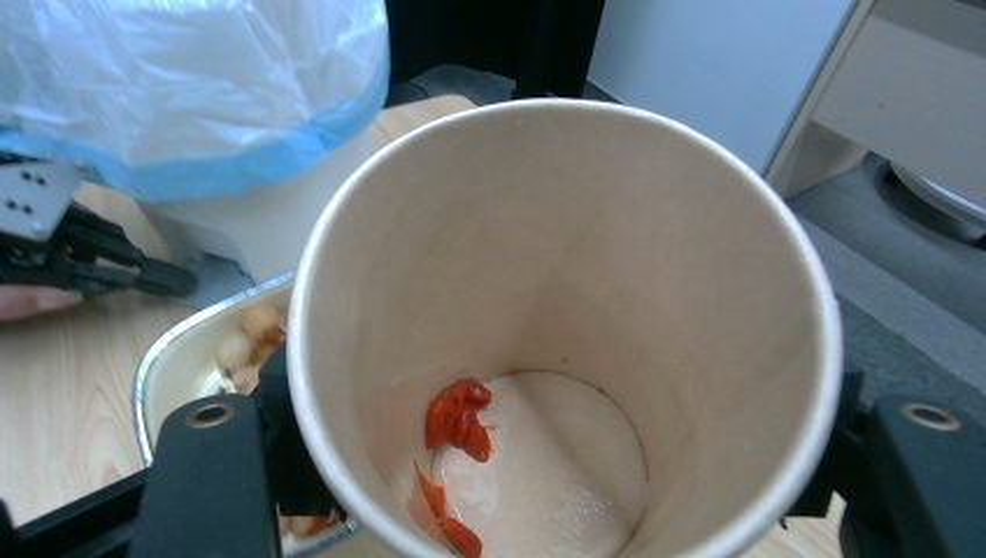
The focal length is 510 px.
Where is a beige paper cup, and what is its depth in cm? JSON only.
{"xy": [556, 238], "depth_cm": 12.5}
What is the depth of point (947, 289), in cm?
134.6
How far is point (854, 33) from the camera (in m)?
1.15
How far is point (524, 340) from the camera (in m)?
0.16
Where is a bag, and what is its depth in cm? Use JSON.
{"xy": [196, 96], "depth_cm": 27.9}
